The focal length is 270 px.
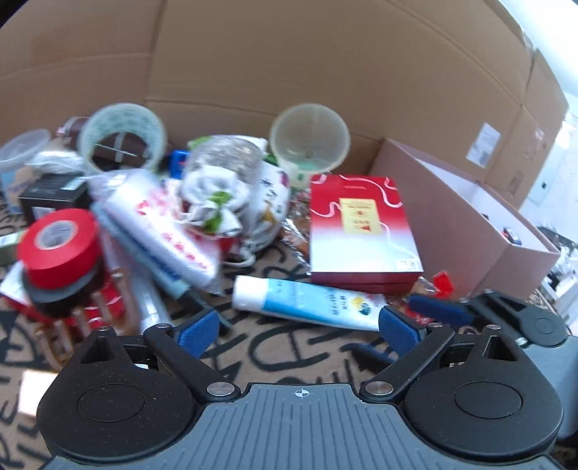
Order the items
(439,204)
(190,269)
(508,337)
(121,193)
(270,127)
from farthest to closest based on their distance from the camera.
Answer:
(270,127) → (439,204) → (190,269) → (121,193) → (508,337)

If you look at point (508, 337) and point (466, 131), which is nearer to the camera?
point (508, 337)

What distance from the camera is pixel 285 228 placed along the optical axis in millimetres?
300

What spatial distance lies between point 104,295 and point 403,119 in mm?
440

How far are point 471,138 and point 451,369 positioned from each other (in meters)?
0.53

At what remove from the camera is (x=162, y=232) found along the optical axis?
0.17 m

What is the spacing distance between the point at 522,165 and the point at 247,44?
719mm

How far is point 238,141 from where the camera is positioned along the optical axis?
24.3 cm

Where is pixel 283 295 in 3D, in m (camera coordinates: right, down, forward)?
(-0.013, 0.039, 0.209)

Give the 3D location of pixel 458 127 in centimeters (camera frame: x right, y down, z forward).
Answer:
(29.4, -21.9, 40.2)

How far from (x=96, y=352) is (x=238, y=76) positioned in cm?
32.5

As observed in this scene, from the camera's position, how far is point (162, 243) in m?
0.17

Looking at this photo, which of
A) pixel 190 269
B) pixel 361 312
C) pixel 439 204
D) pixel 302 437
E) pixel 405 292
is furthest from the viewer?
pixel 439 204

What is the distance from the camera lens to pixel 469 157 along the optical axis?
45.7cm

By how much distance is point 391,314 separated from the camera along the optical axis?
0.12 m

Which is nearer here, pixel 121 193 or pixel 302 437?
pixel 302 437

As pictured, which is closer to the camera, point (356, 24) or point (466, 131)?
point (356, 24)

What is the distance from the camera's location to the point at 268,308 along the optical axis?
0.20 metres

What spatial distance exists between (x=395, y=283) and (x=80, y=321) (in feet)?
0.84

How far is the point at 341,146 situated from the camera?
0.31 meters

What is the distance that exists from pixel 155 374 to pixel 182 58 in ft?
1.10

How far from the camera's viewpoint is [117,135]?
0.24 meters

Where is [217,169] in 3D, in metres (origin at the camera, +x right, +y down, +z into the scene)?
(-0.065, -0.060, 0.200)
